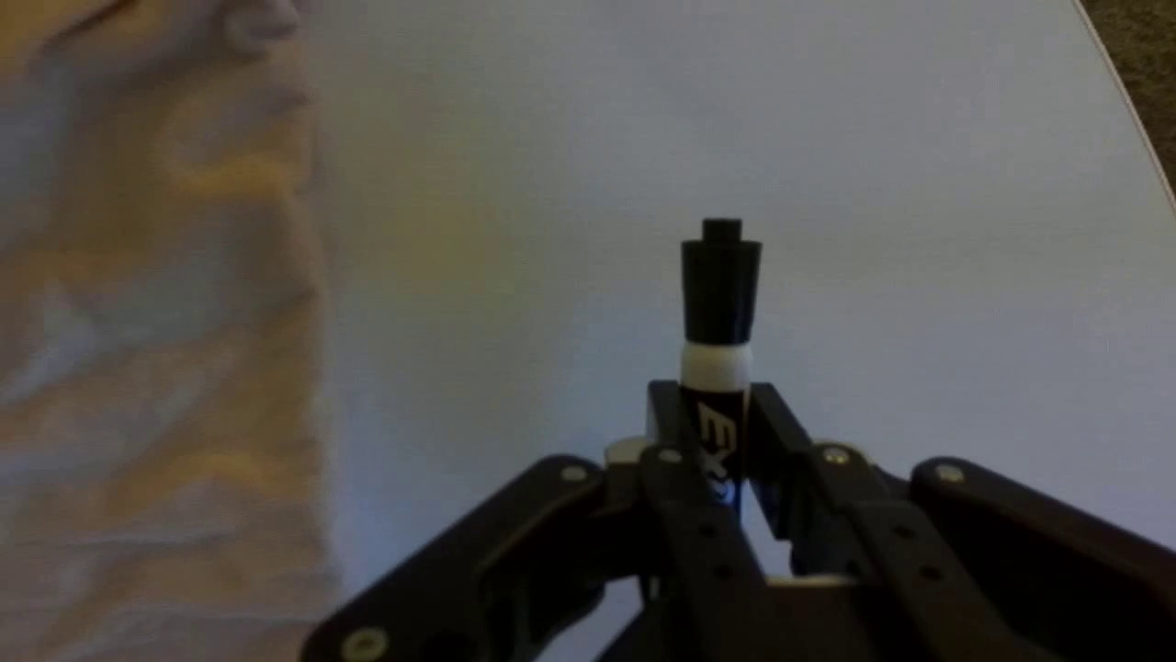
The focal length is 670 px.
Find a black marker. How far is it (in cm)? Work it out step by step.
Pixel: (720, 258)
Endpoints: (682, 363), (751, 364)
Size in pixels = sqrt((751 - 682)^2 + (364 - 363)^2) = 69 px
Physical size ≈ 1.5 cm
Depth = focal length * physical size / size in pixels = 670 * 1.5 / 69 = 14.6 cm
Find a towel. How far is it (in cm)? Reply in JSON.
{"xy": [165, 550], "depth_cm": 21.9}
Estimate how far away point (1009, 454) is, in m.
0.220
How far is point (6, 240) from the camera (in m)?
0.200
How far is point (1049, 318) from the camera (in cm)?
21.0
